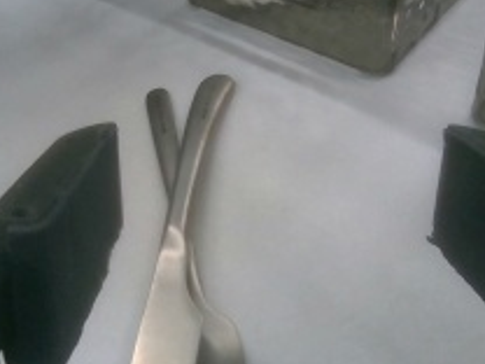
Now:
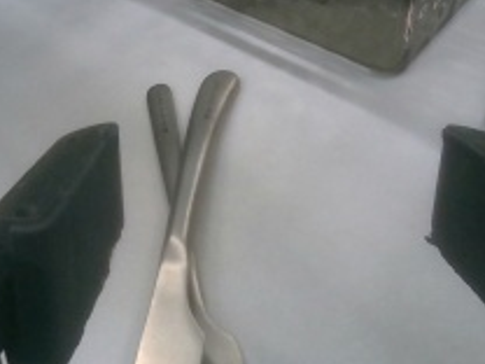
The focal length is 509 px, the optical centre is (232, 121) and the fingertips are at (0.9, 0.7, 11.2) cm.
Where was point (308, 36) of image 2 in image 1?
[300, 41]
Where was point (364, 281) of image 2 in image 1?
[359, 269]
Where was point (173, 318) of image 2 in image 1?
[172, 301]
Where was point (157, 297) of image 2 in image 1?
[156, 281]
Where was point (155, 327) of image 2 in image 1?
[154, 309]
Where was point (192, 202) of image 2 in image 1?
[189, 197]
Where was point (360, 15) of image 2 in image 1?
[348, 20]
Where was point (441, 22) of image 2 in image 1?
[427, 26]
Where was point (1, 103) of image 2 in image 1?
[3, 110]
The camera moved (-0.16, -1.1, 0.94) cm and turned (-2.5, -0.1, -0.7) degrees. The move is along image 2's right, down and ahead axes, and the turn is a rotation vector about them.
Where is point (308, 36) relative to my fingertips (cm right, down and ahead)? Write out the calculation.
Same point in image 1: (300, 41)
Lens distortion: small
Corrected for the turn = (300, 41) rotated by (2.5, 0.1, 0.7) degrees = (303, 19)
Parallax in y = 19 - 36 = -17 px
Pixels from centre = 19 - 121 = -102 px
Depth = (focal length * move down - pixels from centre * move ahead) / parallax = (509 * (-1.1) - (-102) * 0.94) / (-17) = (-559.9 - (-95.88)) / (-17) = -464.02 / (-17) = 27.3 cm
Right of the camera = (x - centre x) * depth / focal length = (308 - 232) * 27.3 / 509 = 4.1 cm
Down from the camera = (y - centre y) * depth / focal length = (36 - 121) * 27.3 / 509 = -4.6 cm
Offset = (right, down, depth) - fingertips = (4.1, -4.6, 27.3) - (0.9, 0.7, 11.2) = (3.2, -5.3, 16.1) cm
Would the fingertips close on that exact spot? no
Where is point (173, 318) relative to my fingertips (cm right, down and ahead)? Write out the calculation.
Same point in image 1: (172, 301)
Lens distortion: small
Corrected for the turn = (172, 301) rotated by (2.5, 0.1, 0.7) degrees = (172, 276)
Parallax in y = 276 - 318 = -42 px
Pixels from centre = 276 - 121 = 155 px
Depth = (focal length * move down - pixels from centre * move ahead) / parallax = (509 * (-1.1) - 155 * 0.94) / (-42) = (-559.9 - 145.7) / (-42) = -705.6 / (-42) = 16.8 cm
Right of the camera = (x - centre x) * depth / focal length = (173 - 232) * 16.8 / 509 = -1.9 cm
Down from the camera = (y - centre y) * depth / focal length = (318 - 121) * 16.8 / 509 = 6.5 cm
Offset = (right, down, depth) - fingertips = (-1.9, 6.5, 16.8) - (0.9, 0.7, 11.2) = (-2.8, 5.8, 5.6) cm
Would the fingertips close on that exact spot? no
